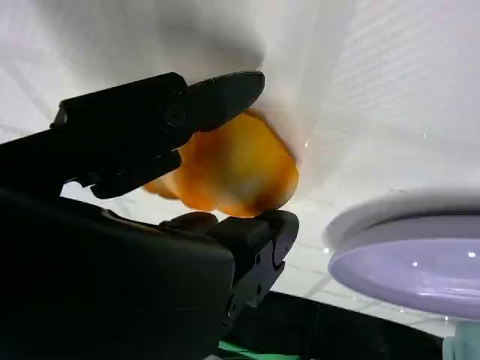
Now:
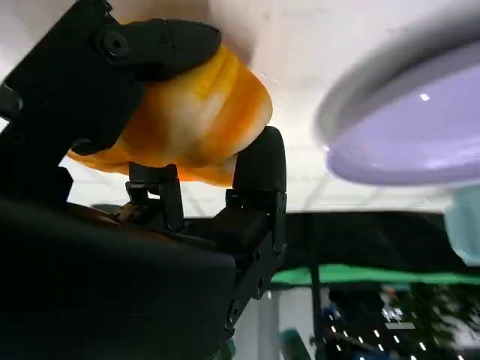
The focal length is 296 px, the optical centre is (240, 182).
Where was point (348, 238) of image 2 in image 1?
[346, 338]
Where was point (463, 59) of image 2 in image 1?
[439, 228]
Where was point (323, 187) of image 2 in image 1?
[327, 283]
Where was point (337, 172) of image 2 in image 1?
[338, 277]
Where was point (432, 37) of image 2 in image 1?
[422, 202]
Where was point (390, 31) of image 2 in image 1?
[390, 190]
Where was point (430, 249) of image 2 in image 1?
out of view
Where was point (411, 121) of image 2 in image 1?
[408, 252]
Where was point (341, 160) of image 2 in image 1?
[342, 267]
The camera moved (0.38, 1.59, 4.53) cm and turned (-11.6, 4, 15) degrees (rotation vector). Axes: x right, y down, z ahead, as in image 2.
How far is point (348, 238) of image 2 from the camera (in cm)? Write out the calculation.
Same point in image 1: (346, 338)
Lens distortion: small
Without the rotation = (346, 338) rotated by (11.6, -4, -15) degrees = (343, 240)
Shift in x = 343 - 348 = -5 px, too small to triangulate
Estimated depth ≈ 80.8 cm
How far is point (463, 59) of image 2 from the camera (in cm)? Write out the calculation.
Same point in image 1: (439, 228)
Lens distortion: small
Without the rotation = (439, 228) rotated by (11.6, -4, -15) degrees = (409, 119)
Shift in y = 119 - 59 = 60 px
Pixels from centre = 119 - 182 = -63 px
Depth = (focal length × move down - pixels from centre × move ahead) / shift = (296 × 1.59 - (-63) × 4.53) / 60 = (470.64 - (-285.39)) / 60 = 756.03 / 60 = 12.6 cm
